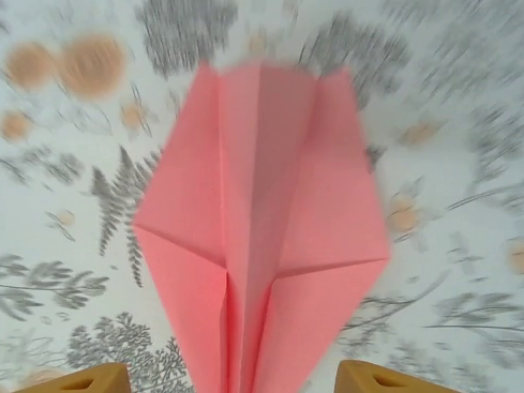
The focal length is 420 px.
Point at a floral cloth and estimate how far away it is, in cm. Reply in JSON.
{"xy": [38, 88], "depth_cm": 25.0}
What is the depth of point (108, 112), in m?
0.241
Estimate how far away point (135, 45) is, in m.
0.243
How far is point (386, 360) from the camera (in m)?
0.205
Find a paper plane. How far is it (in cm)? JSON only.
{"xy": [262, 232], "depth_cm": 19.1}
